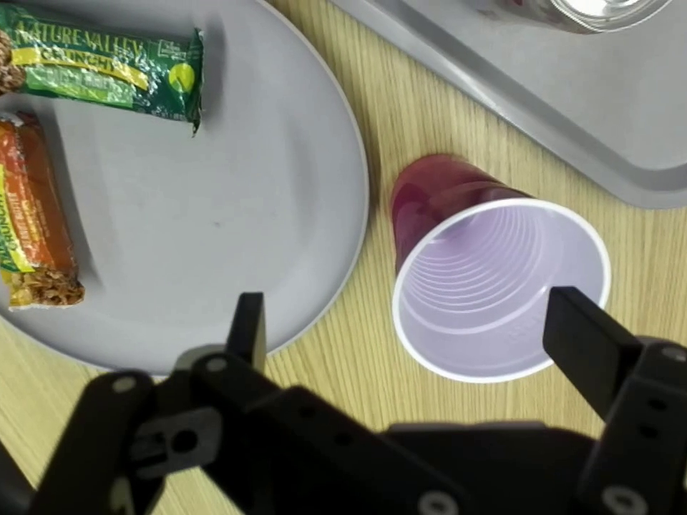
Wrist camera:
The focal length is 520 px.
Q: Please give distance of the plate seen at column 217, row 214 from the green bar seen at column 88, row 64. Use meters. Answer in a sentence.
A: As the crow flies, the plate seen at column 217, row 214 to the green bar seen at column 88, row 64 is 0.110 m.
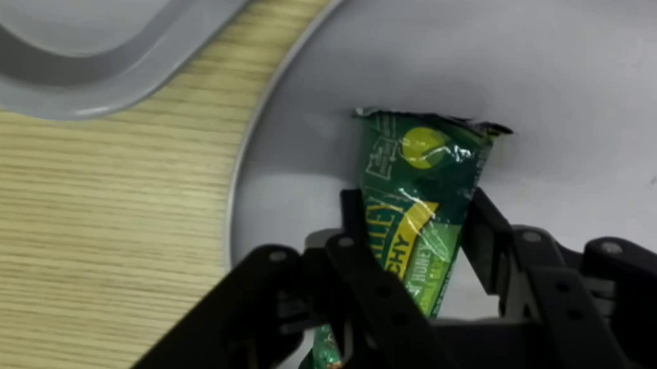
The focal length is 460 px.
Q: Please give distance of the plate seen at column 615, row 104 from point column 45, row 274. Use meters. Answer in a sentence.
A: As the crow flies, the plate seen at column 615, row 104 to point column 45, row 274 is 0.241 m.
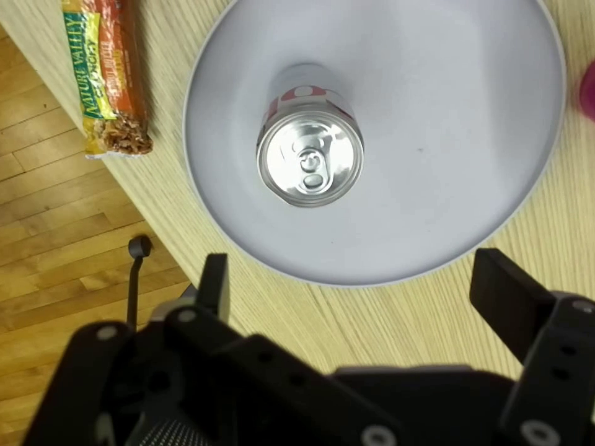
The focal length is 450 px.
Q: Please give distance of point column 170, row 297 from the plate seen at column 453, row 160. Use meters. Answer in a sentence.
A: As the crow flies, point column 170, row 297 to the plate seen at column 453, row 160 is 1.213 m.
